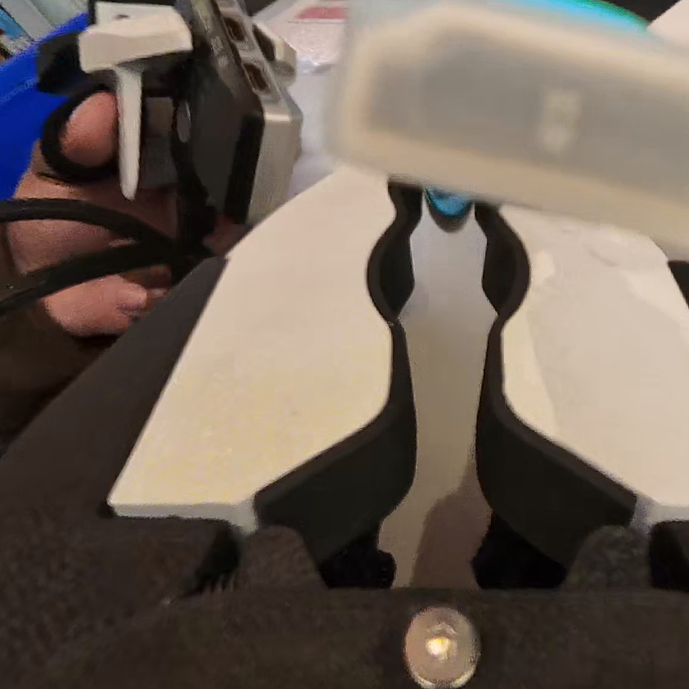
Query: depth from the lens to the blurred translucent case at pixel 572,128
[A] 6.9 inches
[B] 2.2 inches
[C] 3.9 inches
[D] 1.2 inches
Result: B
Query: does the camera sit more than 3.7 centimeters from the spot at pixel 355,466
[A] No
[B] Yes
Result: B
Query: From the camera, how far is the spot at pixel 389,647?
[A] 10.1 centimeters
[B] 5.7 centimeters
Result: B
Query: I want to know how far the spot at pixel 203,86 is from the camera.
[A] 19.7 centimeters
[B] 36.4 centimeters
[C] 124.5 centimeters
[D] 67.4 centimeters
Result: A
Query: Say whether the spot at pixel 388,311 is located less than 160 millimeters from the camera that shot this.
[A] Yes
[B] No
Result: A
